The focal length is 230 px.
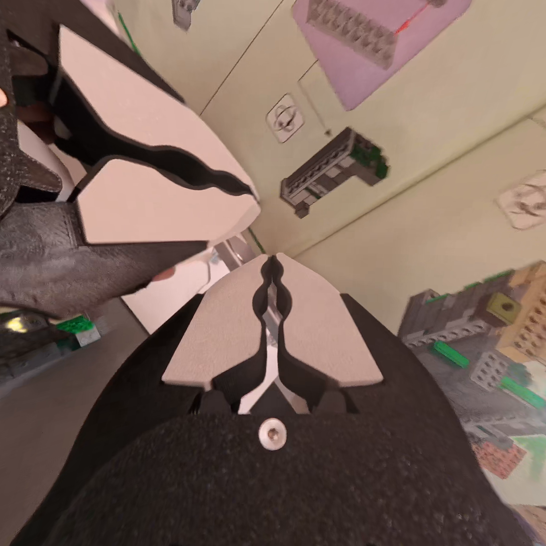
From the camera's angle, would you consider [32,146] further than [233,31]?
No

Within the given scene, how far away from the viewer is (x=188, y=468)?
0.147 feet

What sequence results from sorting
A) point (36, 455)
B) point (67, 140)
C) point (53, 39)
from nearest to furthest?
point (53, 39) → point (67, 140) → point (36, 455)

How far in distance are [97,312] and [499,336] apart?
1.044ft

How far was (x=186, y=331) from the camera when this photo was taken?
0.079 metres

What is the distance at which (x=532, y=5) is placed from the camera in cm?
6.7

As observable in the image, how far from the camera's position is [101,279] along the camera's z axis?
6.3 cm

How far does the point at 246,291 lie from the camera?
0.097 meters

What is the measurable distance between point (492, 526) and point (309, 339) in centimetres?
5.0

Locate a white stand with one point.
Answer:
(188, 297)

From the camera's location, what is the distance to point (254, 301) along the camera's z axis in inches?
3.68

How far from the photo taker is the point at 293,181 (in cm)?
11.6

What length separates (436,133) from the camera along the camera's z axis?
0.088 m

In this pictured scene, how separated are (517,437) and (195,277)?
29.9 cm

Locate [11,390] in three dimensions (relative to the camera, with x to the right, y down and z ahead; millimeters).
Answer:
(-227, 102, 201)

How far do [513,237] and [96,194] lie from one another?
0.141 meters

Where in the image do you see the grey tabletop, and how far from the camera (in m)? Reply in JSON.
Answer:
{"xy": [57, 442], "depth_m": 0.205}

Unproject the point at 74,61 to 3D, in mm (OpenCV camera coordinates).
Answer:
(-56, -59, 64)

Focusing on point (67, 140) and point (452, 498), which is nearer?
point (452, 498)
